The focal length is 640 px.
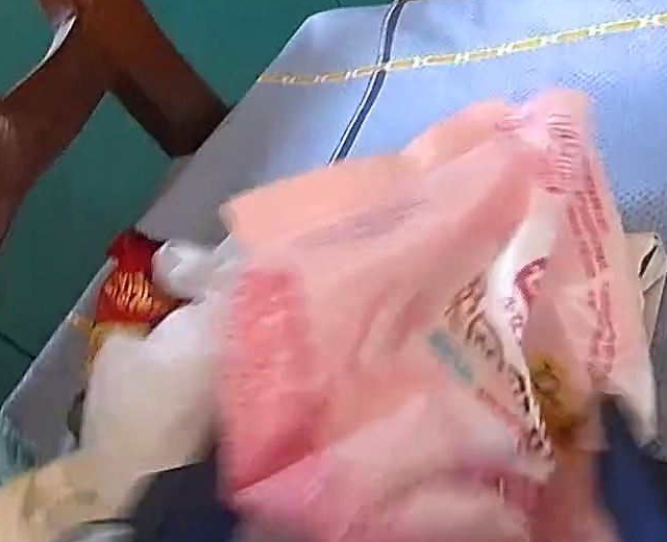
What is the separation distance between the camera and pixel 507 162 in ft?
0.379

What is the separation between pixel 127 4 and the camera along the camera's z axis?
0.311 metres

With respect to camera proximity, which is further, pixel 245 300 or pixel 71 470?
pixel 71 470

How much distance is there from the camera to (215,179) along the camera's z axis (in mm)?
301

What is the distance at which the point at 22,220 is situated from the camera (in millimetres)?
639

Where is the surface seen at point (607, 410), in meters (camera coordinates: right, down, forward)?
(0.045, 0.024, 0.099)

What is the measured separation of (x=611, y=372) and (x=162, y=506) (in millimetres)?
77

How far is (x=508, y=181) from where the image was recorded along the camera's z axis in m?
0.113

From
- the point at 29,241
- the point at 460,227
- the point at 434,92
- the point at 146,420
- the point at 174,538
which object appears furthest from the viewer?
the point at 29,241

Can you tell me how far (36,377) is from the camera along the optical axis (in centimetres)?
26.9

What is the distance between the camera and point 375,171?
134mm

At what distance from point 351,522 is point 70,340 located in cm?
22.2

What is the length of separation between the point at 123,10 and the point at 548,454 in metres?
0.307

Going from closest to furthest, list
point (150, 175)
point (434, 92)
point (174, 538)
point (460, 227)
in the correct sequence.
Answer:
point (174, 538) < point (460, 227) < point (434, 92) < point (150, 175)

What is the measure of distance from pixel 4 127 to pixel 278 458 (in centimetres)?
23.9

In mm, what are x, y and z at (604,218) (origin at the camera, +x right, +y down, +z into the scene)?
(51, -10, 113)

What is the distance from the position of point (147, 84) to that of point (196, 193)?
74mm

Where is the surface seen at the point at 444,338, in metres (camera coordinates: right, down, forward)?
(0.018, 0.011, 0.104)

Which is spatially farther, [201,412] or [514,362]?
[201,412]

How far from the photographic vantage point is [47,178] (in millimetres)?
659

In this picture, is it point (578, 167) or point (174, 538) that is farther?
point (578, 167)

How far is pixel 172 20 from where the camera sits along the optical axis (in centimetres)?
80.0
